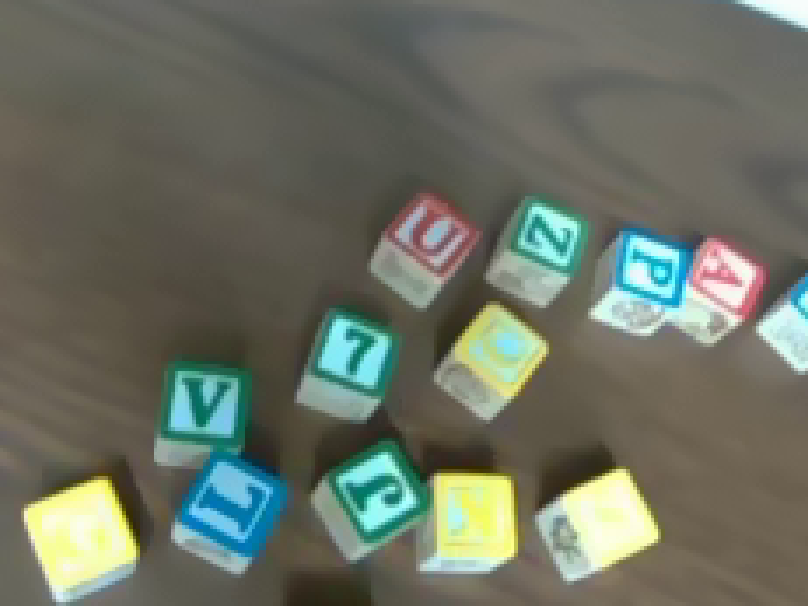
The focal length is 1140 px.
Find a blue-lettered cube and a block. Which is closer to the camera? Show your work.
Blue-lettered cube: pixel (232, 502), depth ≈ 39.5 cm
Block: pixel (428, 243), depth ≈ 45.7 cm
Compare the depths: 39.5 < 45.7
Answer: blue-lettered cube
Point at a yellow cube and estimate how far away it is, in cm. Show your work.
Position in the image: (466, 537)
Opposite edges: (466, 474), (466, 572)
Size in pixels = 572 - 474 = 98 px
True size ≈ 3.5 cm
Distance from the camera = focal length · true size / size in pixels = 1140 · 3.5 / 98 = 40.7 cm
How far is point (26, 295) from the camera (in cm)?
44.1
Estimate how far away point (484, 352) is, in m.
0.44
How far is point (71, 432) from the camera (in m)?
0.42
